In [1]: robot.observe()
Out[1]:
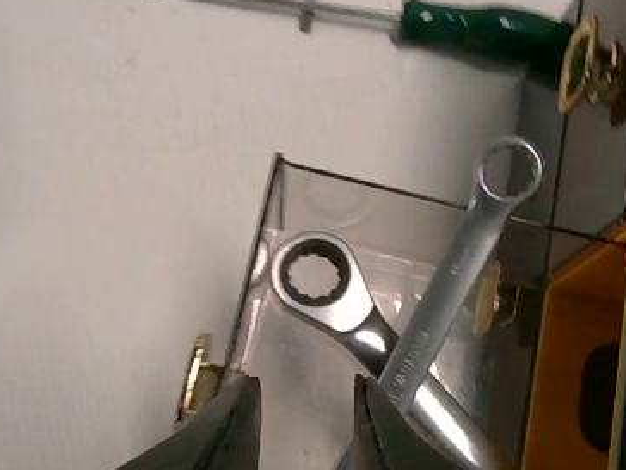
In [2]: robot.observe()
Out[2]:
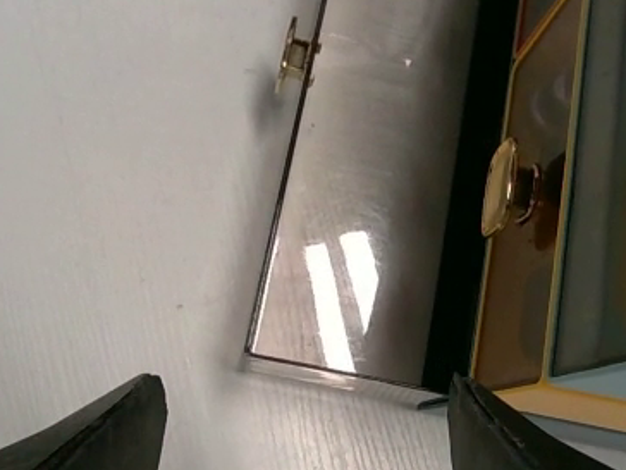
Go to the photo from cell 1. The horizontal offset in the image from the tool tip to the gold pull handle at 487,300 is 81 mm to the right.
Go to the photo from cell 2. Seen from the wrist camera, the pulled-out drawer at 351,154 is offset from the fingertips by 15 mm to the right.
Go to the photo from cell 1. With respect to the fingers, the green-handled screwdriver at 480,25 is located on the right.
